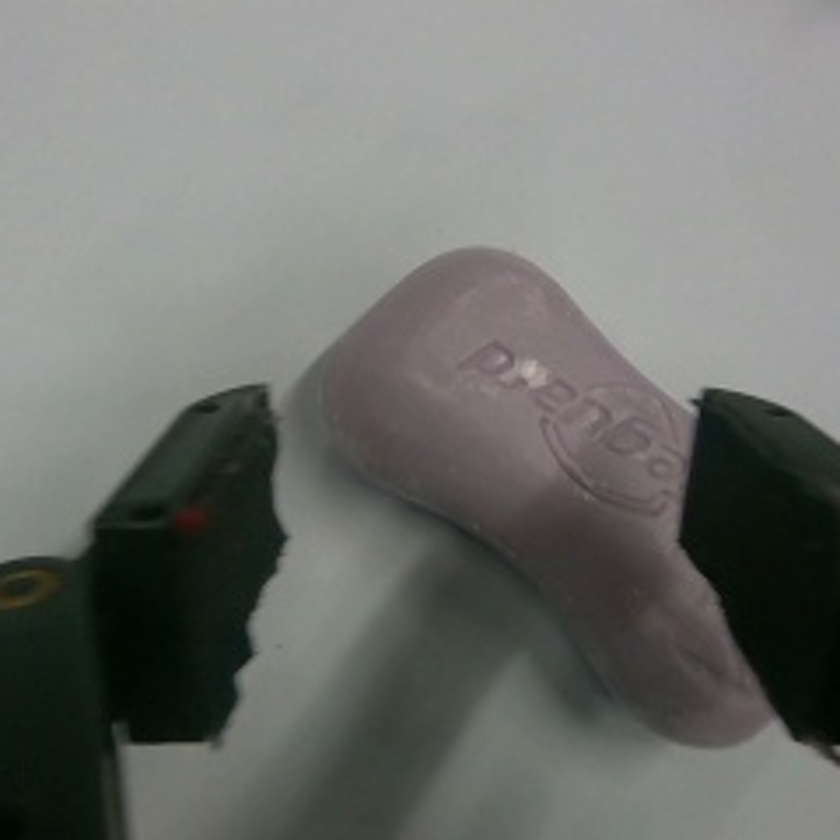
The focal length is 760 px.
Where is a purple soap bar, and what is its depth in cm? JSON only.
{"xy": [491, 411], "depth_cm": 11.9}
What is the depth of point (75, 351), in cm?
14.6
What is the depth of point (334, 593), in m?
0.136
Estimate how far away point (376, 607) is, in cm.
13.6
